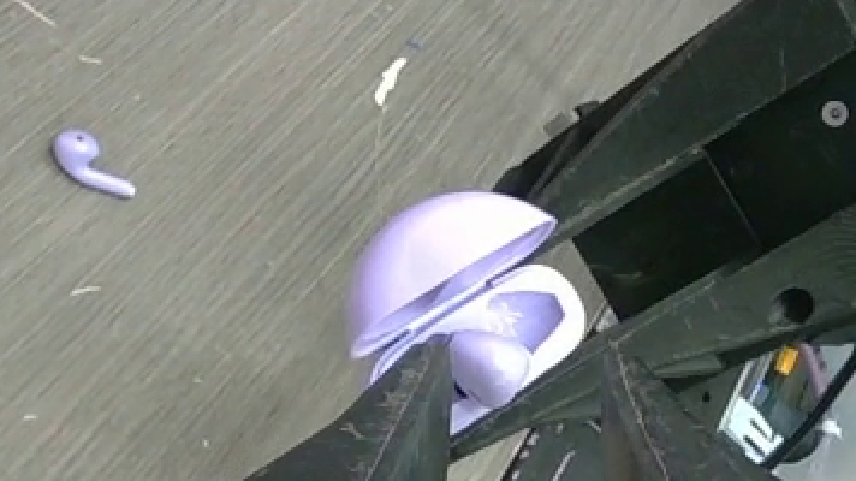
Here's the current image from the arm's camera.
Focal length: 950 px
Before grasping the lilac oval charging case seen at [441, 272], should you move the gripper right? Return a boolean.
false
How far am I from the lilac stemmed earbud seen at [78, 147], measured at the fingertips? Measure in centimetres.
26.4 centimetres
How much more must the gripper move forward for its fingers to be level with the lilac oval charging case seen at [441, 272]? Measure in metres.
0.022 metres
